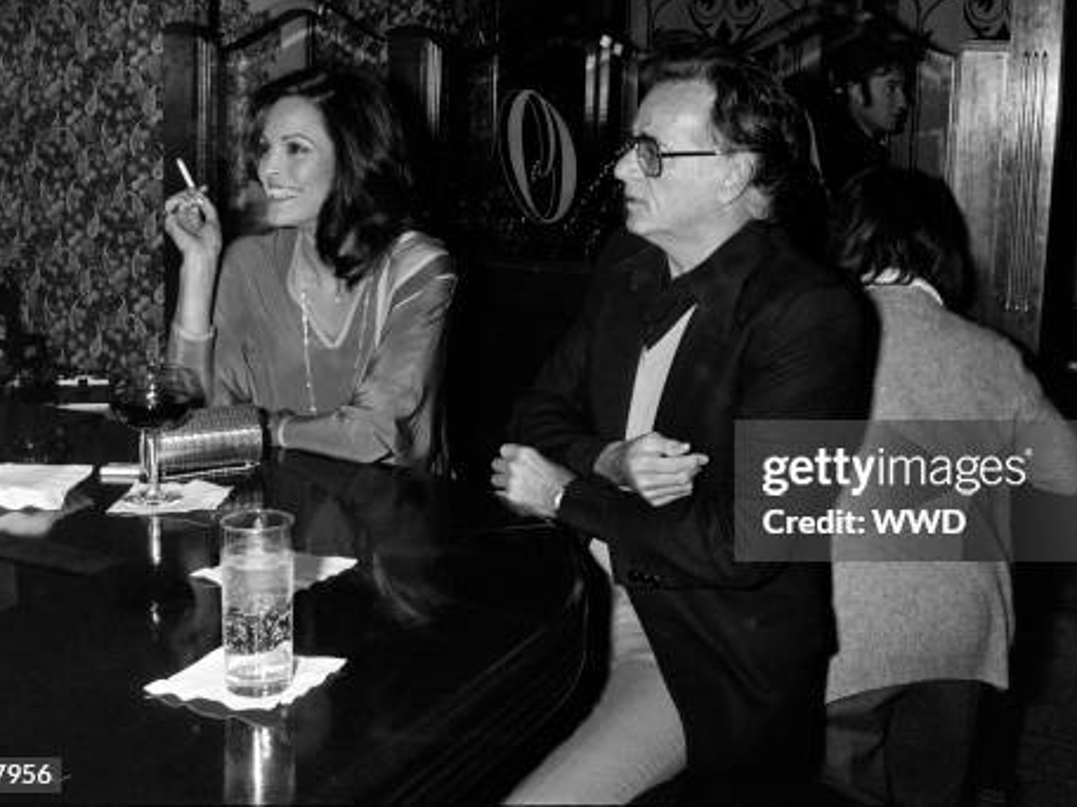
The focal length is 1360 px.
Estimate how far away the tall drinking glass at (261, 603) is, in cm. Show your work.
Endpoints: (256, 508), (256, 698)
Real span ≈ 19.7 cm
Span in pixels = 698 - 508 = 190 px
Distance = focal length × real span / span in pixels = 1360 × 19.7 / 190 = 141.0 cm
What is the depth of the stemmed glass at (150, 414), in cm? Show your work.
Endpoints: (140, 365), (178, 498)
Real span ≈ 20.2 cm
Span in pixels = √((178 - 140)² + (498 - 365)²) = 138 px
Distance = focal length × real span / span in pixels = 1360 × 20.2 / 138 = 199.1 cm
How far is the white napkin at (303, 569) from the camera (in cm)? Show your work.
Endpoints: (193, 580), (352, 557)
Real span ≈ 20.4 cm
Span in pixels = √((352 - 193)² + (580 - 557)²) = 161 px
Distance = focal length × real span / span in pixels = 1360 × 20.4 / 161 = 172.3 cm
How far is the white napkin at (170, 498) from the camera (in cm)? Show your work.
Endpoints: (114, 501), (230, 494)
Real span ≈ 17.0 cm
Span in pixels = √((230 - 114)² + (501 - 494)²) = 116 px
Distance = focal length × real span / span in pixels = 1360 × 17.0 / 116 = 199.3 cm
